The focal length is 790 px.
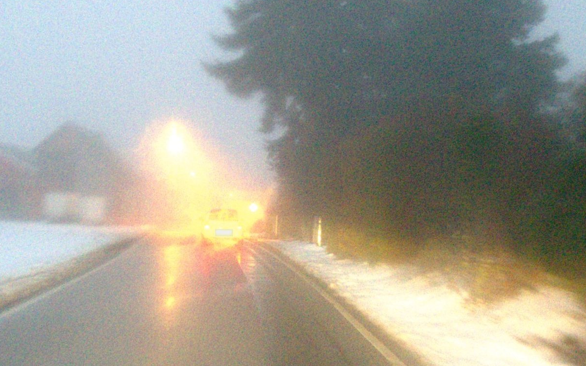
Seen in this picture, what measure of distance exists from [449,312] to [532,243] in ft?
9.09

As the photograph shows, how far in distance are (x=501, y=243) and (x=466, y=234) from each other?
19.9 inches

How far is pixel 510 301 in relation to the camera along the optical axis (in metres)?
10.5

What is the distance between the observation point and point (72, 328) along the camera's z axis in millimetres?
9533

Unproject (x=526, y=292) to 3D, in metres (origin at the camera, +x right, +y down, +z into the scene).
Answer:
(3.10, 1.38, 10.44)

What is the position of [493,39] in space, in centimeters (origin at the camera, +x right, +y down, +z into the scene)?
(685, -468, 2709)

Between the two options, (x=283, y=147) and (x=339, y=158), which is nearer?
(x=339, y=158)

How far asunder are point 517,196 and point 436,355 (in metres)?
2.41

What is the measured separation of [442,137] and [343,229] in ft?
25.6

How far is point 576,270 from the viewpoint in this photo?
7.86 meters

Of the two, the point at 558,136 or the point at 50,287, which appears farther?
the point at 50,287

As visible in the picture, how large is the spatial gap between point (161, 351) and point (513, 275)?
5.18m

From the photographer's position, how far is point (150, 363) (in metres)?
7.66

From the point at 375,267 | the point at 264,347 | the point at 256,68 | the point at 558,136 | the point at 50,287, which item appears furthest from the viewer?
the point at 256,68

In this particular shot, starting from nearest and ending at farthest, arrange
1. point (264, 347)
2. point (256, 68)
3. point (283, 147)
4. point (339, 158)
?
point (264, 347) → point (339, 158) → point (256, 68) → point (283, 147)

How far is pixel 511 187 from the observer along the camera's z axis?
9618 mm

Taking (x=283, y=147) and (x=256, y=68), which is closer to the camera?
(x=256, y=68)

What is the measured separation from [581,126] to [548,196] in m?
1.91

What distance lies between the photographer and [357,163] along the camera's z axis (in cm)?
1798

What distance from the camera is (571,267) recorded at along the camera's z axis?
782cm

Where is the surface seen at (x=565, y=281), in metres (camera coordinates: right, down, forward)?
(2.74, 0.95, 7.90)

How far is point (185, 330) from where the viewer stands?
9491 mm

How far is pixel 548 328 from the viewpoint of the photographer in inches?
349
